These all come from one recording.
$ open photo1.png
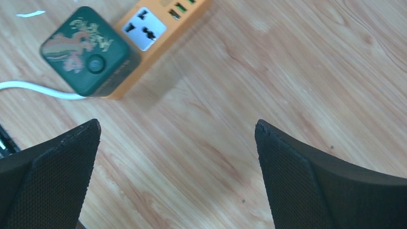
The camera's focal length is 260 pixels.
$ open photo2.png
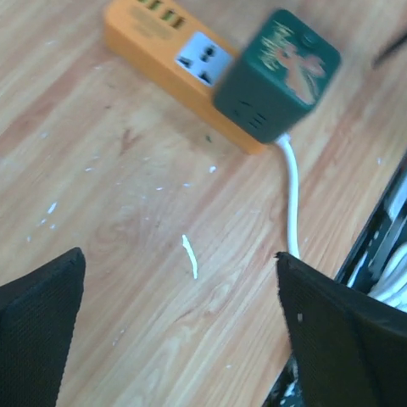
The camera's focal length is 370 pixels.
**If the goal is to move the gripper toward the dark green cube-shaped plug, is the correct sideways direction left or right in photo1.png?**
left

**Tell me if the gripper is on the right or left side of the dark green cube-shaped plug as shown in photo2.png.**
left

